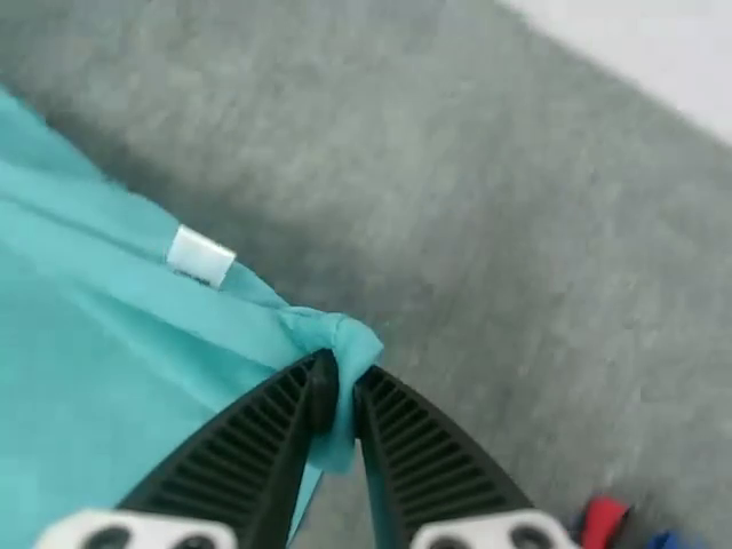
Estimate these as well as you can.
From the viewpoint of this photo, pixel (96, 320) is nineteen centimetres away.
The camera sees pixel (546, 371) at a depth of twenty-six centimetres.
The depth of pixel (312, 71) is twenty-five centimetres.
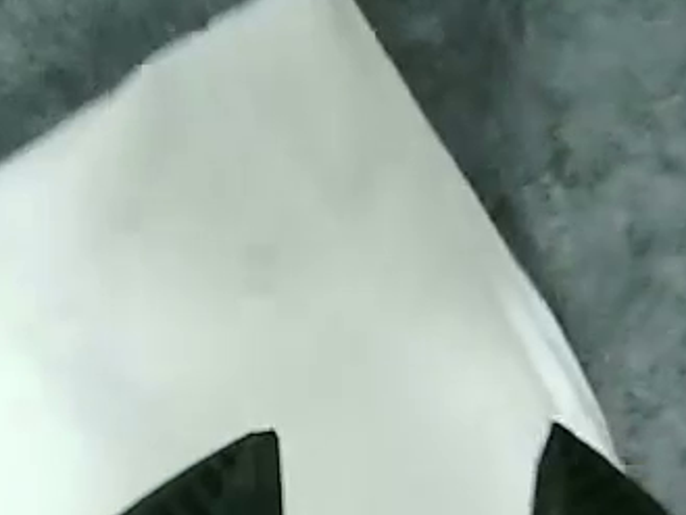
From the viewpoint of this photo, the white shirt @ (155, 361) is nineteen centimetres away.
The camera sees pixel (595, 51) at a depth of eighteen centimetres.
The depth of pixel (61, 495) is nineteen centimetres.
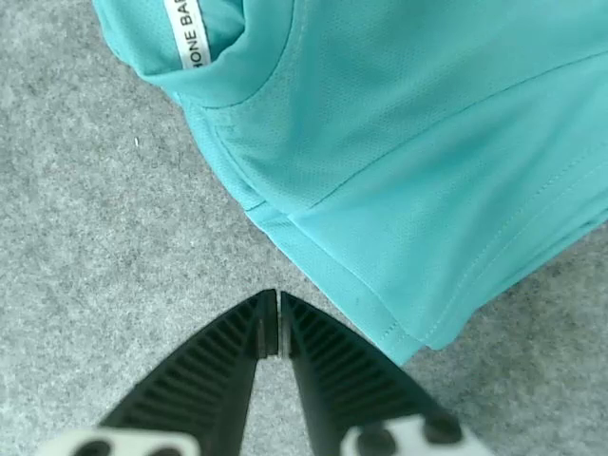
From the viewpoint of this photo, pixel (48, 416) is twenty-two centimetres away.
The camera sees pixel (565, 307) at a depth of nineteen centimetres.
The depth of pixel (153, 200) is eighteen centimetres.
